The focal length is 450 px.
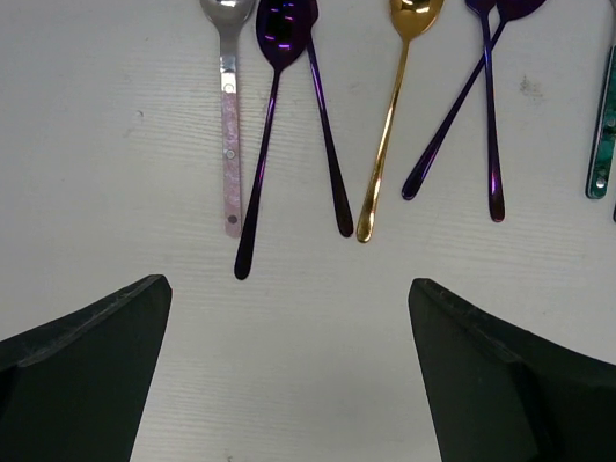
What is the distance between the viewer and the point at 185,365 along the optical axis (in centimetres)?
32.6

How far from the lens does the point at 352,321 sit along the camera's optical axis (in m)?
0.332

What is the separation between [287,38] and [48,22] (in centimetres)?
17.2

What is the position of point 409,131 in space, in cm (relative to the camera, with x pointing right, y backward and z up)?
(7.4, -33.3, 7.3)

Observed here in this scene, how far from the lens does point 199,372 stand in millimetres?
327

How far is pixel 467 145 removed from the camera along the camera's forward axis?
33.6 cm

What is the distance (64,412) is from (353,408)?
277 mm

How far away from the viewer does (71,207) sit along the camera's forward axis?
32.0cm

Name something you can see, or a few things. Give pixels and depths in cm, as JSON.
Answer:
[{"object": "pink-handled silver spoon", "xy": [229, 101], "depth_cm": 32.0}, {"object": "gold spoon", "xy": [397, 89], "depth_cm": 33.0}, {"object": "crossed purple fork", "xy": [488, 101], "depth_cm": 33.4}, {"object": "purple spoon", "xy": [270, 124], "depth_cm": 32.6}]

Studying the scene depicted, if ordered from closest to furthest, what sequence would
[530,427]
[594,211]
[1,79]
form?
[530,427]
[1,79]
[594,211]

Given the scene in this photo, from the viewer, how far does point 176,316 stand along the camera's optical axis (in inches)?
12.81

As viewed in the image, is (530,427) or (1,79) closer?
(530,427)

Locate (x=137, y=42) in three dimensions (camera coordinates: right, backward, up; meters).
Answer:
(-0.122, -0.322, 0.135)

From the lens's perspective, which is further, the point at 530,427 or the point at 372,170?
the point at 372,170

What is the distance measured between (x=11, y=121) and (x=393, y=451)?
1.202 feet

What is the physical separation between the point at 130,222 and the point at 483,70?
28.2 centimetres

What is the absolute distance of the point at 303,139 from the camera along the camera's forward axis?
1.080 ft

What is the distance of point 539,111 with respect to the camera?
1.112 feet
